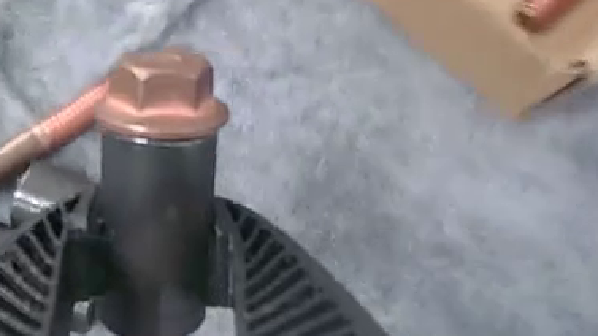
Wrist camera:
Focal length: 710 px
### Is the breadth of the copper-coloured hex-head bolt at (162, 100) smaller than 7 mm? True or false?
False.

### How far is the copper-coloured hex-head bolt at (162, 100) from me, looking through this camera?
Around 4.4 in.

